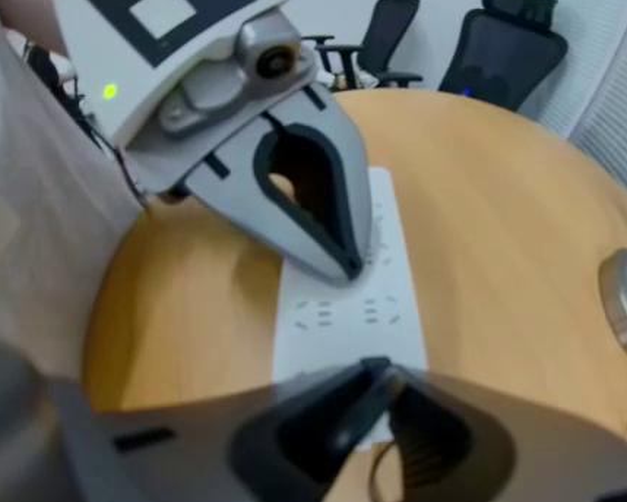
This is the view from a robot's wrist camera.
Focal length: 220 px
camera depth of the strip seen at [338, 316]: 0.134 metres.
farther from camera (the spot at pixel [506, 90] vs the spot at pixel [171, 267]): The spot at pixel [506, 90].
depth to the spot at pixel [190, 167]: 0.098 metres.
further back: the spot at pixel [222, 125] or the spot at pixel [439, 63]: The spot at pixel [439, 63].
farther one between the spot at pixel [554, 101] and the spot at pixel [544, 259]: The spot at pixel [554, 101].
est. distance the strip seen at [338, 316] to the spot at pixel [190, 167]: 0.113 metres.
